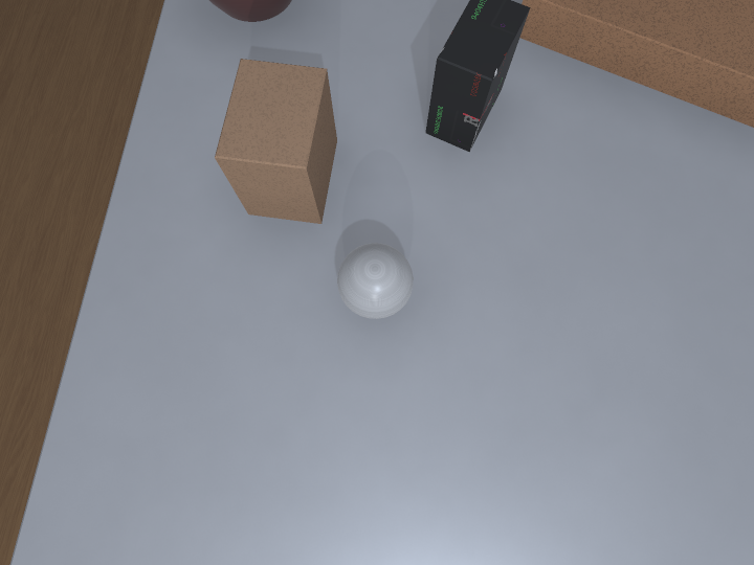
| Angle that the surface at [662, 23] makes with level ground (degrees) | 0 |
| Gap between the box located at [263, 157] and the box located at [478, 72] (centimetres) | 5.9 |
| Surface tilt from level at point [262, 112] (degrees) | 0 |
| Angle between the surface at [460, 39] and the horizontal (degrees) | 0 |
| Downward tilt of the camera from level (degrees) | 73 |
